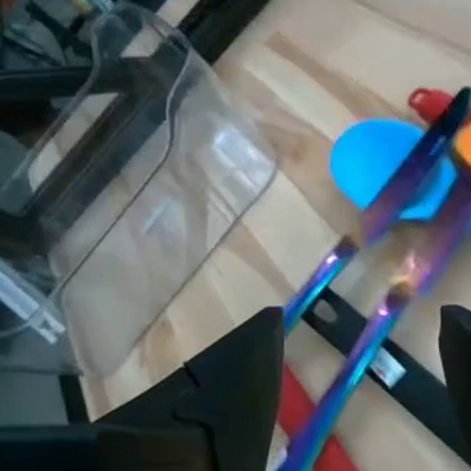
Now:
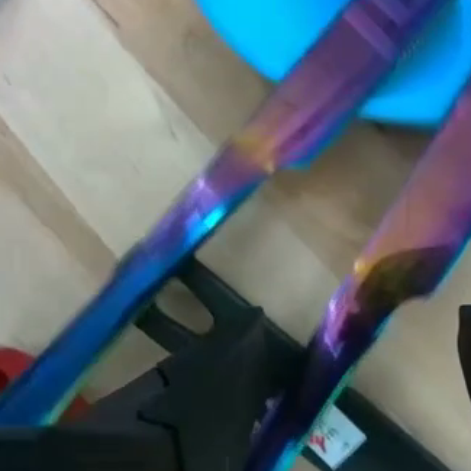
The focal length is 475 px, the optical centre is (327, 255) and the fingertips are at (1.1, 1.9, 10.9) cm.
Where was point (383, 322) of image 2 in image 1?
[402, 310]
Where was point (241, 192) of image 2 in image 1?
[348, 257]
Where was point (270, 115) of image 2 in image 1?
[361, 222]
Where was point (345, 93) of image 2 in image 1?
[393, 208]
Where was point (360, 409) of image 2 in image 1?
[399, 353]
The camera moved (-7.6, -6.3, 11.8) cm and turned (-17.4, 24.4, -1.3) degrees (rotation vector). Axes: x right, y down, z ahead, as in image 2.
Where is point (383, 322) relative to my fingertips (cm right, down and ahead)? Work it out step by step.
In image 1: (402, 310)
Lens distortion: small
Without the rotation = (402, 310) rotated by (17.4, -24.4, 1.3) degrees = (194, 161)
Parallax in x = 194 - 383 = -189 px
Pixels from centre = 194 - 327 = -133 px
Depth = (focal length * move right - pixels from centre * move ahead) / parallax = (475 * (-7.6) - (-133) * 11.8) / (-189) = (-3610 - (-1569.4)) / (-189) = -2040.6 / (-189) = 10.8 cm
Right of the camera = (x - centre x) * depth / focal length = (383 - 327) * 10.8 / 475 = 1.3 cm
Down from the camera = (y - centre y) * depth / focal length = (322 - 255) * 10.8 / 475 = 1.5 cm
Offset = (right, down, depth) - fingertips = (1.3, 1.5, 10.8) - (1.1, 1.9, 10.9) = (0.2, -0.4, -0.1) cm
Would closing now pinch that exact spot? yes
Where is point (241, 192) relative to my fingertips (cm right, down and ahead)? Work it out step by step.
In image 1: (348, 257)
Lens distortion: small
Without the rotation = (348, 257) rotated by (17.4, -24.4, 1.3) degrees = (132, 98)
Parallax in x = 132 - 241 = -109 px
Pixels from centre = 132 - 327 = -195 px
Depth = (focal length * move right - pixels from centre * move ahead) / parallax = (475 * (-7.6) - (-195) * 11.8) / (-109) = (-3610 - (-2301)) / (-109) = -1309 / (-109) = 12.0 cm
Right of the camera = (x - centre x) * depth / focal length = (241 - 327) * 12.0 / 475 = -2.2 cm
Down from the camera = (y - centre y) * depth / focal length = (192 - 255) * 12.0 / 475 = -1.6 cm
Offset = (right, down, depth) - fingertips = (-2.2, -1.6, 12.0) - (1.1, 1.9, 10.9) = (-3.3, -3.5, 1.1) cm
Would closing now pinch that exact spot? no
